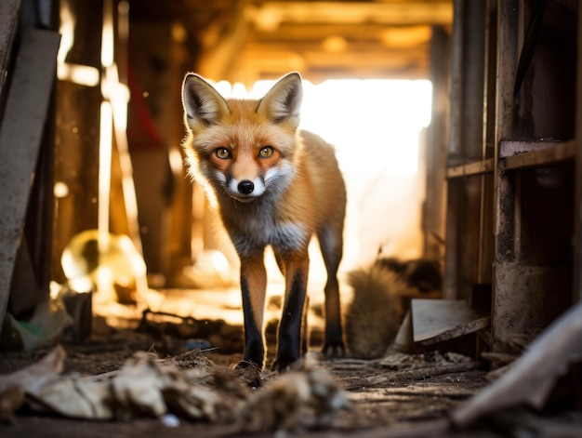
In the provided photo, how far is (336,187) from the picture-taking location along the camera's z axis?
4184mm

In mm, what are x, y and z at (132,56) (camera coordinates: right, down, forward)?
(-1997, -2049, 8938)

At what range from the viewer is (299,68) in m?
12.9

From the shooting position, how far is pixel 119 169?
745 cm

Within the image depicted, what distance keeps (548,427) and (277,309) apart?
365cm

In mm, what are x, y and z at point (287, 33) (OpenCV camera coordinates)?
(-51, -2913, 11172)

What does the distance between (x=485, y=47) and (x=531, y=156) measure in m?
1.41

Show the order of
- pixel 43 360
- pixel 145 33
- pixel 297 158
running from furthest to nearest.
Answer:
pixel 145 33 → pixel 297 158 → pixel 43 360

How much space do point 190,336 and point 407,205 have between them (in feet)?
35.6

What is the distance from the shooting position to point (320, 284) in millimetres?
8703

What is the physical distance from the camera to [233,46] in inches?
368

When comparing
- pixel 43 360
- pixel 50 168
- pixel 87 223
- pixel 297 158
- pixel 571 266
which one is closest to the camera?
pixel 43 360

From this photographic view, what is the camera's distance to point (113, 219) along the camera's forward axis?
7.48m

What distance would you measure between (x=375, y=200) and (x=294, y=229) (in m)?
12.2

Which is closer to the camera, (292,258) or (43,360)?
(43,360)

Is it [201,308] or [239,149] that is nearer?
[239,149]

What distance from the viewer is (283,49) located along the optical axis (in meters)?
11.8

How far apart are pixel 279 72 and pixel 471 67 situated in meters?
9.50

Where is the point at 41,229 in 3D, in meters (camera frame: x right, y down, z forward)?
(-1.54, 0.06, 4.38)

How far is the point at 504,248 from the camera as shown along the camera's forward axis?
9.70 ft

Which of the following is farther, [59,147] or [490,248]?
[59,147]

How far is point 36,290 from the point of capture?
164 inches

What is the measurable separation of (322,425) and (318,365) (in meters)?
1.70
